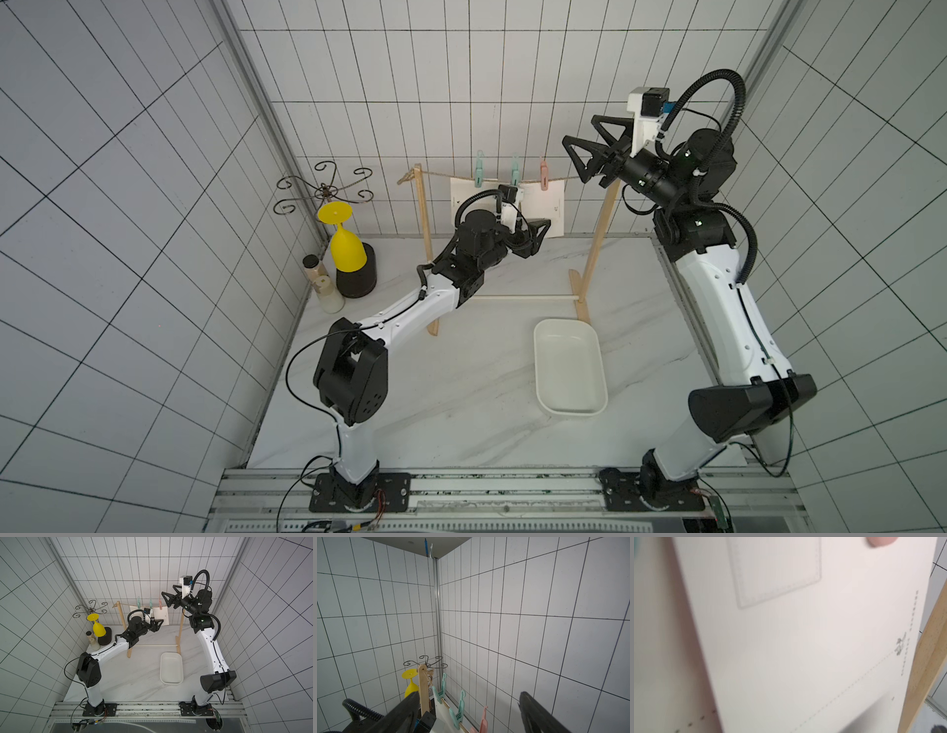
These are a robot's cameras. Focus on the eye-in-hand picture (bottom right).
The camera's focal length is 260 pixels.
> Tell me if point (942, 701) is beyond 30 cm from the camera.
Yes
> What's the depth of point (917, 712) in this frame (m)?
About 0.251 m
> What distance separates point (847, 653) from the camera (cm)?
About 8.7 cm
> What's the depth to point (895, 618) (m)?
About 0.097 m
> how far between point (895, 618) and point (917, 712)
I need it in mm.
About 192 mm
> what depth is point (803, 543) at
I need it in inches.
About 2.2 in
